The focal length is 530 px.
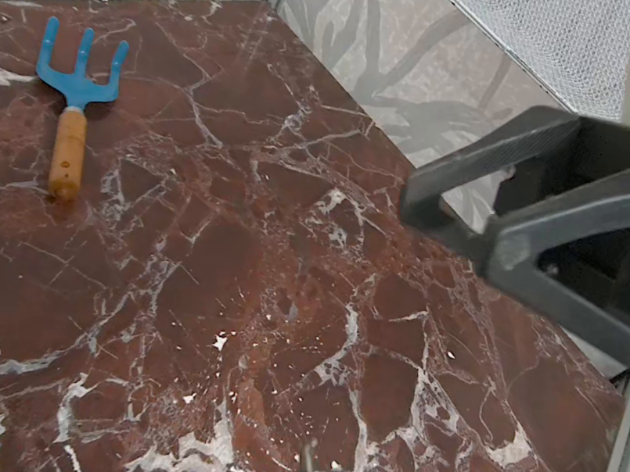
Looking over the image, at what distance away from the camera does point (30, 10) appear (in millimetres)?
524

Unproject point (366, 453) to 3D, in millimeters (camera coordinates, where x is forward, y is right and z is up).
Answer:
(421, 40, -158)

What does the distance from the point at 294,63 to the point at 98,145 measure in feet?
1.130

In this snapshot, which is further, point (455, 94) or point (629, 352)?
point (455, 94)

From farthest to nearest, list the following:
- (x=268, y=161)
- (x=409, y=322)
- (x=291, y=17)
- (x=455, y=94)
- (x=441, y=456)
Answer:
(x=291, y=17) → (x=455, y=94) → (x=268, y=161) → (x=409, y=322) → (x=441, y=456)

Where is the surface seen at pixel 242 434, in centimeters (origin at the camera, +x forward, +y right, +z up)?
(37.9, -5.1, -13.0)

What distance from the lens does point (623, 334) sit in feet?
0.519

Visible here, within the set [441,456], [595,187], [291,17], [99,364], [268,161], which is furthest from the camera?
[291,17]

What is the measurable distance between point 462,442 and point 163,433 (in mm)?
265

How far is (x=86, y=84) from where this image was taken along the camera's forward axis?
490 millimetres

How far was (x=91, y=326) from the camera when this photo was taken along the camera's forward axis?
1.214ft

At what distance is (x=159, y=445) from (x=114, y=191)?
20.3 centimetres

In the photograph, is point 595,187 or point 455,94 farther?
point 455,94

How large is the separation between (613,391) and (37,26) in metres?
0.740

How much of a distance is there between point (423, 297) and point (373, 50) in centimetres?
39.2

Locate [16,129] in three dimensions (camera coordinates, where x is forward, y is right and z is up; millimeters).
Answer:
(433, -248, 84)

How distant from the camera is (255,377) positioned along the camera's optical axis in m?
0.412

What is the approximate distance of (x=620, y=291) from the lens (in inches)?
6.61

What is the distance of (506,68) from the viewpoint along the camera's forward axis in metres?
0.675

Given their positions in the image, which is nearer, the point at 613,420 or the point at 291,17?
the point at 613,420

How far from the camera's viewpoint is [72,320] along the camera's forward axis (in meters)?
0.366

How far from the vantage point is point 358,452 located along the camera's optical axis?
16.43 inches

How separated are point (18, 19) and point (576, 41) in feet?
1.938
